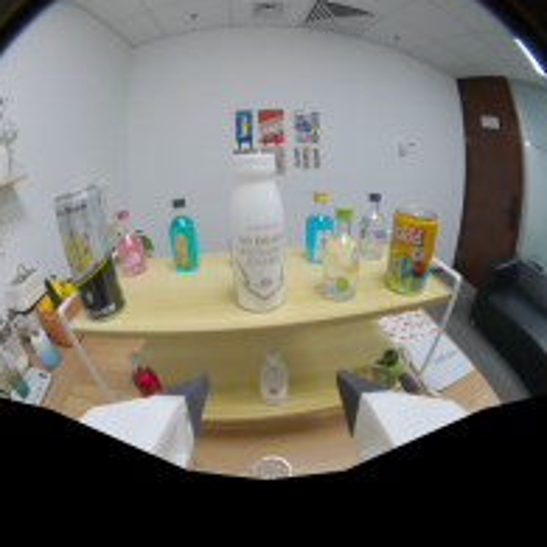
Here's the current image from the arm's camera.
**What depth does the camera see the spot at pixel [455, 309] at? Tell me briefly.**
About 188.9cm.

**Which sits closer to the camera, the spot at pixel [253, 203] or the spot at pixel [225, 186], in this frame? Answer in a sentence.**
The spot at pixel [253, 203] sits closer.

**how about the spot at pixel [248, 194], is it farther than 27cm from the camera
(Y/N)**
N

